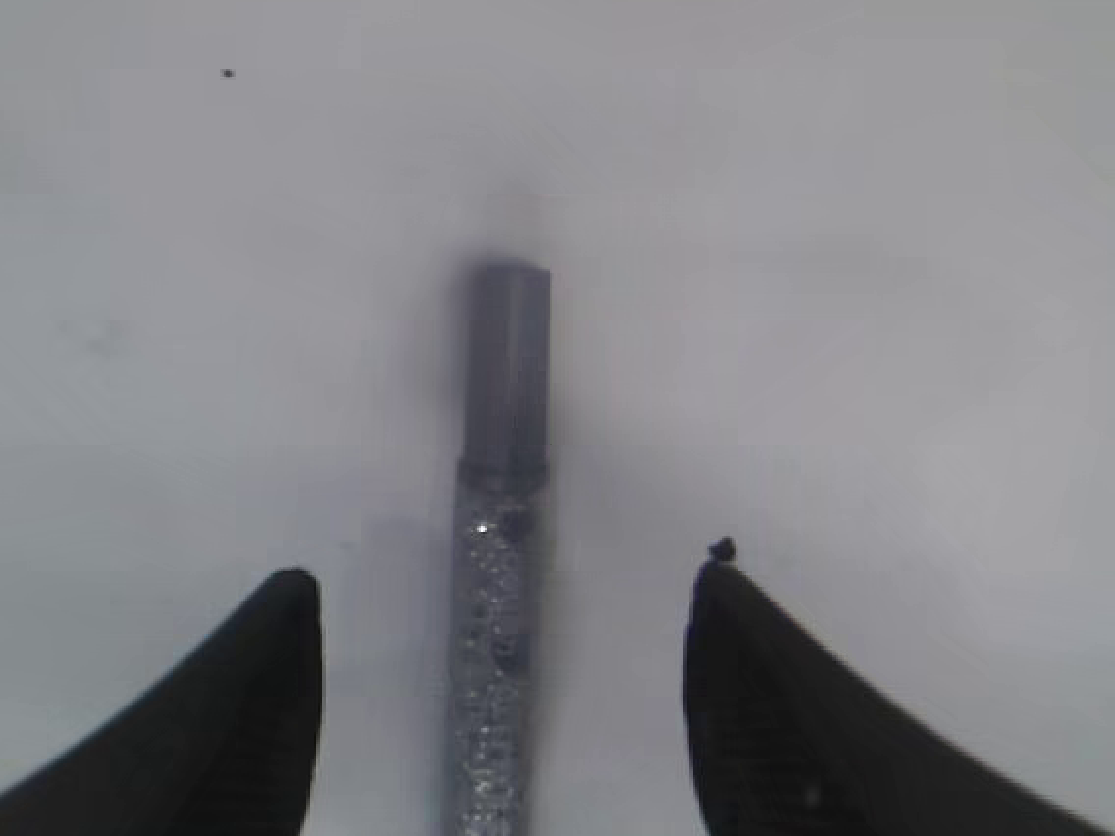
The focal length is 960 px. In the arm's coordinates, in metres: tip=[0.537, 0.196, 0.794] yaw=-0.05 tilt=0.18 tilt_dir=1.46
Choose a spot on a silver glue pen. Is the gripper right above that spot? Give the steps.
Silver glue pen: at (499, 611)
Going straight down, the gripper lands at: (506, 602)
Error right in the picture ≈ -0.001 m
Error up in the picture ≈ -0.001 m
Picture right, in the arm's axes = (cos(yaw), sin(yaw)) = (cos(-0.05), sin(-0.05)) = (0.999, -0.050)
Picture up, in the arm's axes = (-sin(yaw), cos(yaw)) = (0.050, 0.999)
Move = error right × picture right + error up × picture up = -0.001 × (0.999, -0.050) + (-0.001) × (0.050, 0.999) = (-0.001, -0.001) m
Goal = tip + move = (0.537, 0.196) + (-0.001, -0.001) = (0.536, 0.195) m
Length of the move = √((-0.001)² + (-0.001)²) = 0.001 m
Lined up (within 0.02 m)? 0.001 < 0.02, so yes
